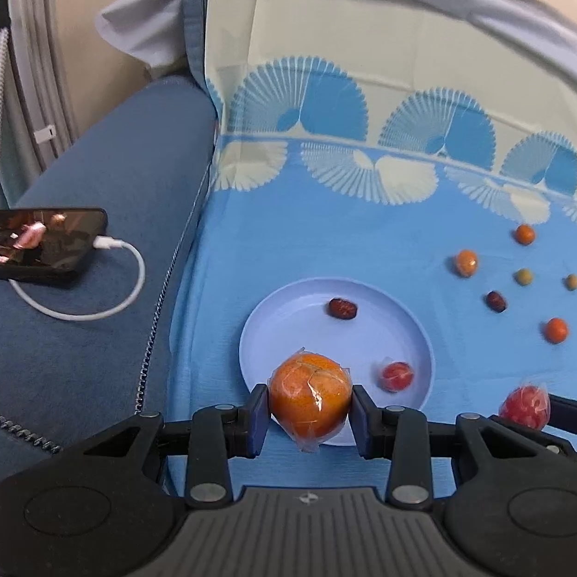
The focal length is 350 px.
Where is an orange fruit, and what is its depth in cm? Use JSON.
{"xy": [310, 387], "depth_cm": 13.2}
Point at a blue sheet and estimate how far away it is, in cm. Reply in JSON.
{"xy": [274, 234], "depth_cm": 49.0}
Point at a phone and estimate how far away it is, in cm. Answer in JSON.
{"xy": [27, 245], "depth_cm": 19.8}
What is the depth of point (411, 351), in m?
0.37
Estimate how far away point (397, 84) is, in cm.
55.1
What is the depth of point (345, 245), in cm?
49.2
